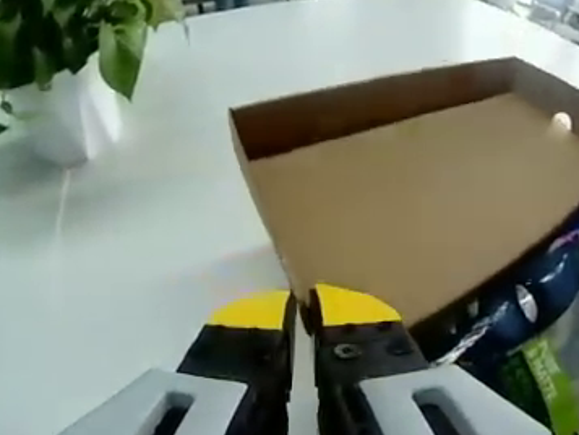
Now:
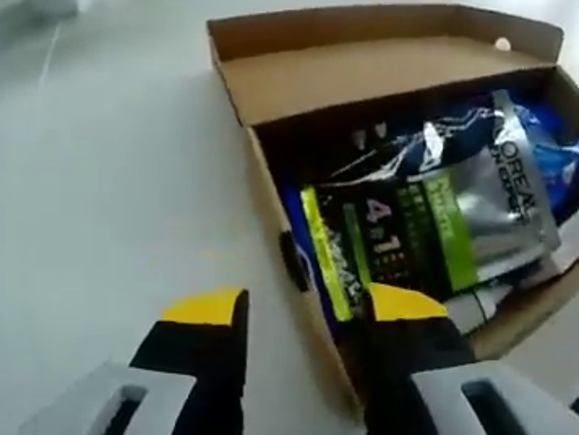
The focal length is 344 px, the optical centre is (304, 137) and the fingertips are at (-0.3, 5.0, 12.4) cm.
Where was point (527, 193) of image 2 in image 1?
out of view
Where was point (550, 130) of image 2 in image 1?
out of view
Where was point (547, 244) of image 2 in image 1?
out of view
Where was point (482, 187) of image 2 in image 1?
out of view
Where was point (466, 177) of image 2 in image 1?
[563, 332]
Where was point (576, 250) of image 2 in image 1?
out of view
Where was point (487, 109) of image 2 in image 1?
[574, 251]
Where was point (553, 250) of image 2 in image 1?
out of view
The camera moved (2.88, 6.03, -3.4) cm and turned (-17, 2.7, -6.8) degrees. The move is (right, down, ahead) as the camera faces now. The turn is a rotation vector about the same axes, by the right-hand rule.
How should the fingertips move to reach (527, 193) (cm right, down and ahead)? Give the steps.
In image 1: out of view, so can't triangulate
Estimated depth ≈ 19.0 cm
Right of the camera ≈ 14.8 cm
Down from the camera ≈ 3.8 cm
From the fingertips = (right, down, depth) - fingertips = (14.8, 3.8, 19.0) - (-0.3, 5.0, 12.4) = (15.1, -1.2, 6.6) cm
Between the fingers? no
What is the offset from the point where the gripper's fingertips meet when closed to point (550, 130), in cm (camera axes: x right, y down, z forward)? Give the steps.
In image 1: out of view, so can't triangulate
Estimated depth ≈ 22.9 cm
Right of the camera ≈ 20.2 cm
Down from the camera ≈ -0.5 cm
From the fingertips = (right, down, depth) - fingertips = (20.2, -0.5, 22.9) - (-0.3, 5.0, 12.4) = (20.5, -5.5, 10.5) cm
Between the fingers? no
